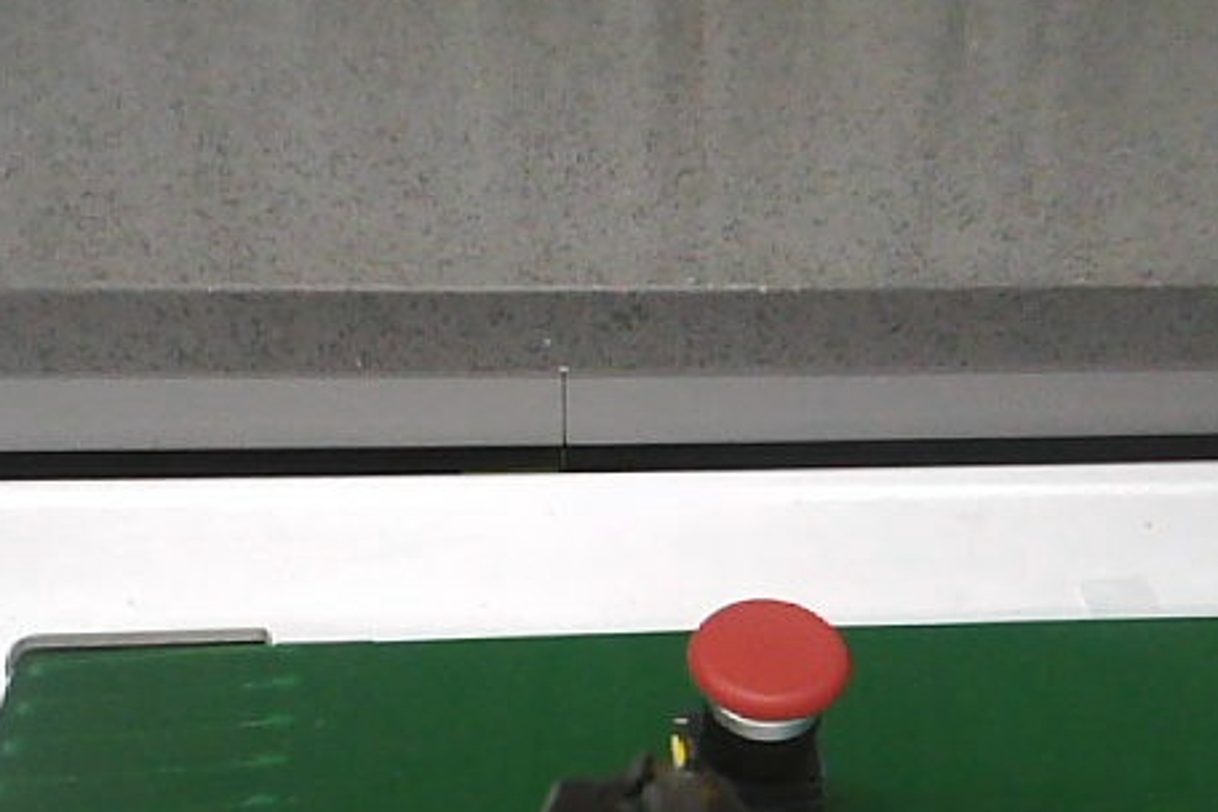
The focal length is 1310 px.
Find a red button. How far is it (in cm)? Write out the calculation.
Location: (770, 661)
Edge pixels: (690, 659), (848, 659)
Size in the image = 848 − 690 = 158 px
Real size ≈ 3.8 cm
Depth = focal length × real size / size in the image = 1310 × 3.8 / 158 = 31.5 cm
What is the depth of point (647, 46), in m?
0.695
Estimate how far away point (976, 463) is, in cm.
59.5
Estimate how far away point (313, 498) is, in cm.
56.7
